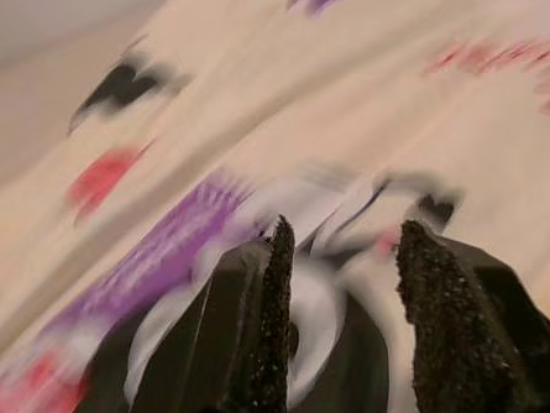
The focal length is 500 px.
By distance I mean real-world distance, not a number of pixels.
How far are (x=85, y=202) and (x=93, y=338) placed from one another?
0.136 metres

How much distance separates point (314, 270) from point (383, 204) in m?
0.048

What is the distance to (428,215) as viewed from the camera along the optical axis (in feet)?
0.754

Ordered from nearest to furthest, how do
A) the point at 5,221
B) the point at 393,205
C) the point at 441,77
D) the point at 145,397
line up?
1. the point at 145,397
2. the point at 393,205
3. the point at 441,77
4. the point at 5,221

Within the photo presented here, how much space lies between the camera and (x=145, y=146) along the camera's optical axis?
1.295 feet

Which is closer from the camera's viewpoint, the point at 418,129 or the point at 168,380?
the point at 168,380

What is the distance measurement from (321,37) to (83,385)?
321mm

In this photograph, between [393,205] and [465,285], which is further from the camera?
[393,205]

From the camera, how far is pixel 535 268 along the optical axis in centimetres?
19.2

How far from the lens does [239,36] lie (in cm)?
51.8

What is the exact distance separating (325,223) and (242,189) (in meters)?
0.065

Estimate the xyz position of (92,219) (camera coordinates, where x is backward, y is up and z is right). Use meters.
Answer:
(-0.343, -0.009, -0.122)

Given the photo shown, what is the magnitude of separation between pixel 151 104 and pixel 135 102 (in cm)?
3.4

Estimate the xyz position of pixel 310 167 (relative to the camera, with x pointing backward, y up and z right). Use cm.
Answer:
(-28.7, 2.2, 2.0)

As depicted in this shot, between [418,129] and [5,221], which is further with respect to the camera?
[5,221]

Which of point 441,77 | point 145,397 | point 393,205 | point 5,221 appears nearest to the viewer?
point 145,397

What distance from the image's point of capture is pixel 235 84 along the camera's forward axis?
41.3cm

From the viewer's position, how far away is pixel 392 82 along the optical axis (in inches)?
12.99

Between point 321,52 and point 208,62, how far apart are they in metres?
0.133

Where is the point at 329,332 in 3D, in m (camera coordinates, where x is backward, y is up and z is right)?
(-0.205, -0.051, 0.022)

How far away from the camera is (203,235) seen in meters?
0.279

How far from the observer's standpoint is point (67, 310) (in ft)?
0.923

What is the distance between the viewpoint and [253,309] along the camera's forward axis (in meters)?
0.074
